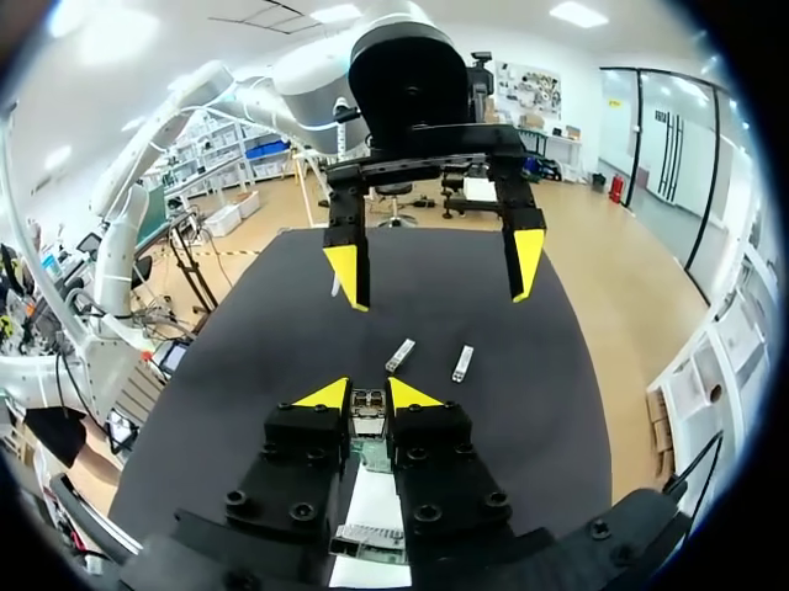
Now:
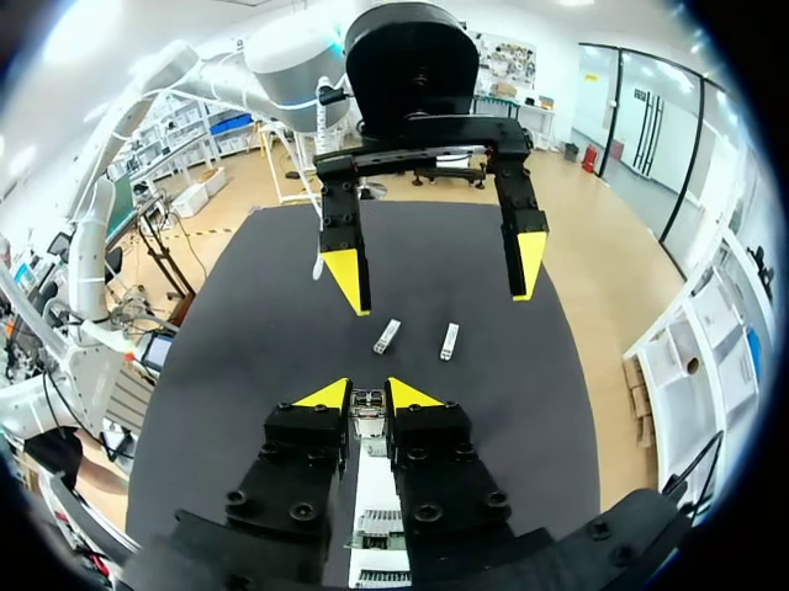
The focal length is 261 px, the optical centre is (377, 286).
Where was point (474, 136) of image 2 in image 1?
[472, 143]
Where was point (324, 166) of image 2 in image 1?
[334, 174]
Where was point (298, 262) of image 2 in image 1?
[319, 281]
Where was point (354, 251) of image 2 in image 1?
[354, 247]
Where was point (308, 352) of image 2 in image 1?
[320, 365]
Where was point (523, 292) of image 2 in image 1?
[521, 291]
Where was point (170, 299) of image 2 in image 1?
[196, 313]
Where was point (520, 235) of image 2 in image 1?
[517, 233]
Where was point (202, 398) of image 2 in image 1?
[210, 399]
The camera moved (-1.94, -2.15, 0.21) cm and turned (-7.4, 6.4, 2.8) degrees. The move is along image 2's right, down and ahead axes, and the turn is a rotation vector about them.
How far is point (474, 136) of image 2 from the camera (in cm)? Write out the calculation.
Match in image 1: (472, 143)
Lens distortion: too large to triangulate
Estimated depth ≈ 12.6 cm
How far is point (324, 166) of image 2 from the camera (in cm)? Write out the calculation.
Match in image 1: (334, 174)
Lens distortion: too large to triangulate
Estimated depth ≈ 14.4 cm
